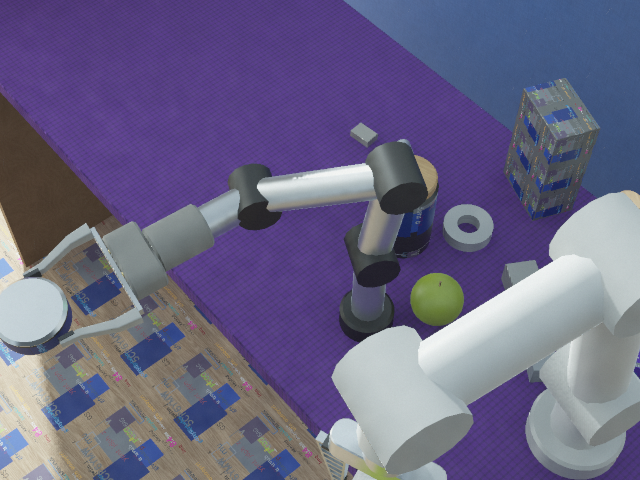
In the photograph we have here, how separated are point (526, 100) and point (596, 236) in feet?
1.701

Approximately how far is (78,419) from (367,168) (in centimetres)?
123.1

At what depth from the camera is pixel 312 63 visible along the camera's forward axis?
5.326 ft

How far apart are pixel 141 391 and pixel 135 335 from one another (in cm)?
14.1

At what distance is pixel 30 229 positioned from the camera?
224.8cm

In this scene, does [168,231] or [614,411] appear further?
[168,231]

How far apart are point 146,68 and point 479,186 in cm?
56.8

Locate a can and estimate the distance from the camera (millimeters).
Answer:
(33, 315), 1116 millimeters

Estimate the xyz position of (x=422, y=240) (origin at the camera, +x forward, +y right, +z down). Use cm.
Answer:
(137.2, 14.0, 0.1)

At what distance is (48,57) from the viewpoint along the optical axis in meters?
1.626

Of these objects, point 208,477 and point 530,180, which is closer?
point 530,180

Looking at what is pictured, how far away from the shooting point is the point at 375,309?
4.195 ft

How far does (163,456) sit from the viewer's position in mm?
2055

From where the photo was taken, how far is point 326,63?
162.4 cm

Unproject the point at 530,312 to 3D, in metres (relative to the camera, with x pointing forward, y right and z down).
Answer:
(0.859, 0.180, 0.062)

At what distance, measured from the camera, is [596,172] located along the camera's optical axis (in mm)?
1964

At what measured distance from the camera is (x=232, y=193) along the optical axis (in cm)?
118.8

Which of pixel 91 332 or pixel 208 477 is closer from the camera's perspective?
pixel 91 332
